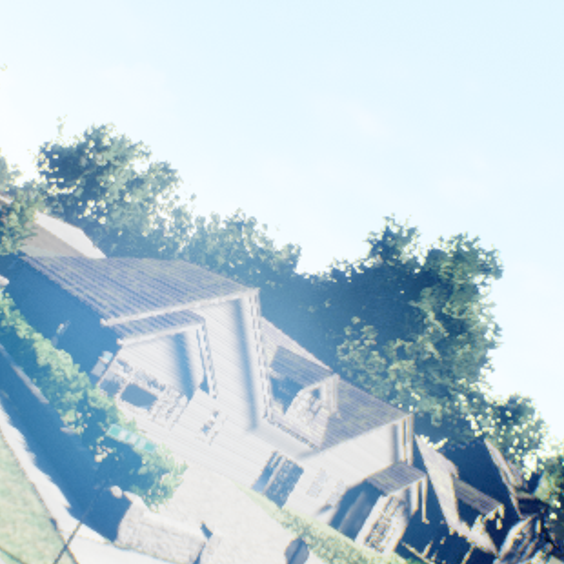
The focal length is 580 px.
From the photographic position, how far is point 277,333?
1331 inches

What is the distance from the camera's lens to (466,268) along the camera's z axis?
248ft

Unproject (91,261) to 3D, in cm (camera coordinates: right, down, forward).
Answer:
(-954, -100, 2789)

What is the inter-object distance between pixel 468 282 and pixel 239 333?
2281 inches

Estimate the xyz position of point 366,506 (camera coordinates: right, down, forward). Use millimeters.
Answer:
(4562, 12829, 33942)

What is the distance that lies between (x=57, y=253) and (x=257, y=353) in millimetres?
45656

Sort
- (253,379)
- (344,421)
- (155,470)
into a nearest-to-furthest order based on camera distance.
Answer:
(155,470) < (253,379) < (344,421)

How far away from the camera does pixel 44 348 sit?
1766 centimetres

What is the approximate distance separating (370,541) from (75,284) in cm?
2487

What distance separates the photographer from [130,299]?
22603 mm

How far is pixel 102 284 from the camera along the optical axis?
79.6 feet

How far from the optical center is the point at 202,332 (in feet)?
72.2

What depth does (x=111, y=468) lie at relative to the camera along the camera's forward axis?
336 inches

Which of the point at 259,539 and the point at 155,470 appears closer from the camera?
the point at 155,470

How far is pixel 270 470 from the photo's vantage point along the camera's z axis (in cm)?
4126

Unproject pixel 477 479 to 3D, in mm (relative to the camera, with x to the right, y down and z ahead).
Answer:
(16402, 17134, 52964)

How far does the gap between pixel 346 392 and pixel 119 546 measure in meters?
26.9

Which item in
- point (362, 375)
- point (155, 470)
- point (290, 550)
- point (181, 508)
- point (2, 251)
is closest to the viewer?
point (290, 550)

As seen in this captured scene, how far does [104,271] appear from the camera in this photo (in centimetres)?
2615

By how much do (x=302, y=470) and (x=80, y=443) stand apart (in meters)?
17.6

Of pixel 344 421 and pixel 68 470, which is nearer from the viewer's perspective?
pixel 68 470

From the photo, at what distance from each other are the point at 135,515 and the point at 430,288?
66754 millimetres

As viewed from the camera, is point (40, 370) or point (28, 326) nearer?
point (40, 370)
